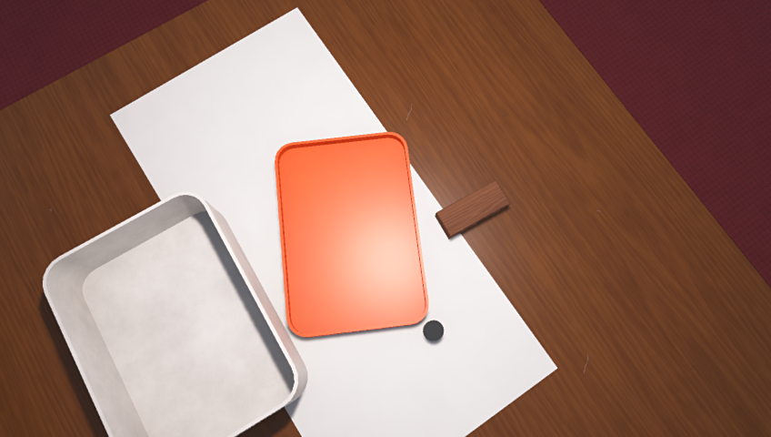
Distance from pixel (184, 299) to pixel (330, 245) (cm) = 18.4 cm
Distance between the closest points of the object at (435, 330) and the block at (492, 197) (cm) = 10.0 cm
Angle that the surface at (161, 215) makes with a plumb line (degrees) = 0°
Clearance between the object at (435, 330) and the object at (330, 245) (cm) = 0.6 cm
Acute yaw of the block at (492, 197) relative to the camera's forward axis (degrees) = 60°
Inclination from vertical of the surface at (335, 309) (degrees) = 90°
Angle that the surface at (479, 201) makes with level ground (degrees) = 0°
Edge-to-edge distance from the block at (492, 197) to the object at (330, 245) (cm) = 2.3 cm
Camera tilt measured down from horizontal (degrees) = 76°
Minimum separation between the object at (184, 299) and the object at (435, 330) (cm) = 14.1 cm
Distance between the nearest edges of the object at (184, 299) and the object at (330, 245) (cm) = 0.6 cm
